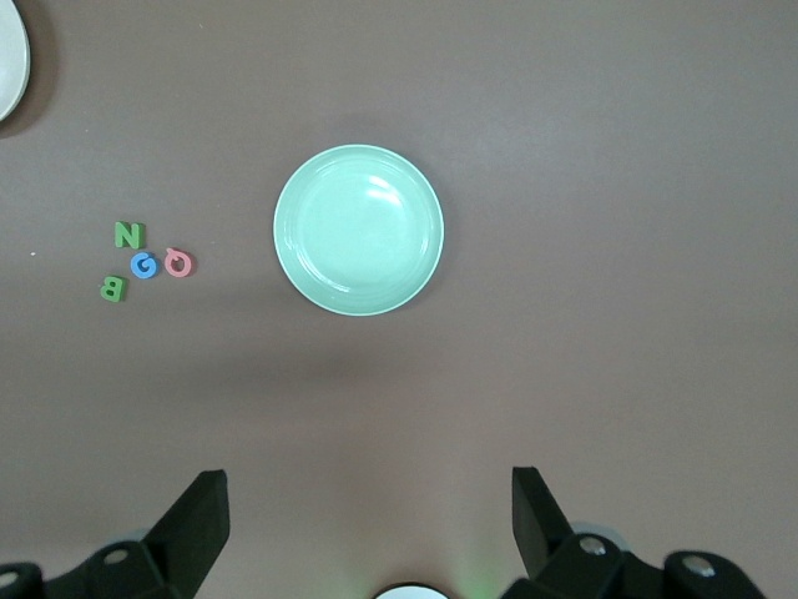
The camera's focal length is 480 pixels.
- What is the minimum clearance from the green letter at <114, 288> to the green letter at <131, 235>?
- 0.035 meters
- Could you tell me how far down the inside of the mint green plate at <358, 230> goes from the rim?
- 0.021 meters
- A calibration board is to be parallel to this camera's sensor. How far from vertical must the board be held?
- 79 deg
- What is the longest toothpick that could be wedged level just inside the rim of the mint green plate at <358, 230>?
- 0.187 meters
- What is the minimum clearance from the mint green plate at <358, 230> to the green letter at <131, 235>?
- 0.168 meters
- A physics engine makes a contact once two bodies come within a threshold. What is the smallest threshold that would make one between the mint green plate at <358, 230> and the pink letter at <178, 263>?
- 0.111 meters
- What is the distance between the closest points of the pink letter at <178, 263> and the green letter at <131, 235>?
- 0.029 meters
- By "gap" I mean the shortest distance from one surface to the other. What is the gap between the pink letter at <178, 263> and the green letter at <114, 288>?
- 0.055 meters
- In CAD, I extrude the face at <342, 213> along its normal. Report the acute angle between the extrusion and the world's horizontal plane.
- 89 deg
